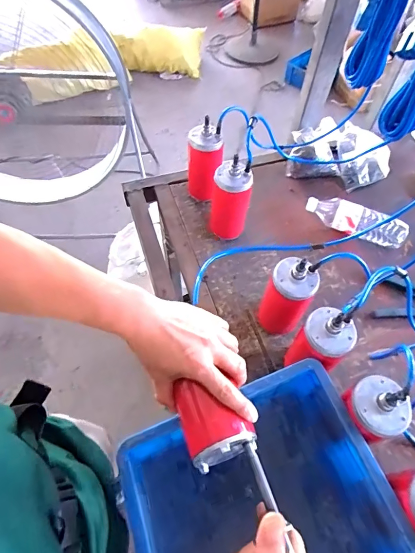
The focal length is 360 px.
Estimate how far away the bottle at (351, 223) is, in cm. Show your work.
Edges: (306, 203), (406, 237)
Actual size ≈ 24.5 cm
Apparent size = sqrt((406 - 306)^2 + (237 - 203)^2) = 106 px
Distance = focal length * actual size / apparent size = 360 * 24.5 / 106 = 83.2 cm
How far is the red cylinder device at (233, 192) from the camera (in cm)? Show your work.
Edges: (237, 153), (226, 240)
Actual size ≈ 18.3 cm
Apparent size = sqrt((237 - 226)^2 + (240 - 153)^2) = 88 px
Distance = focal length * actual size / apparent size = 360 * 18.3 / 88 = 74.9 cm
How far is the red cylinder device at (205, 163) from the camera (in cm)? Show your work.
Edges: (205, 115), (205, 201)
Actual size ≈ 19.5 cm
Apparent size = 201 - 115 = 86 px
Distance = focal length * actual size / apparent size = 360 * 19.5 / 86 = 81.6 cm
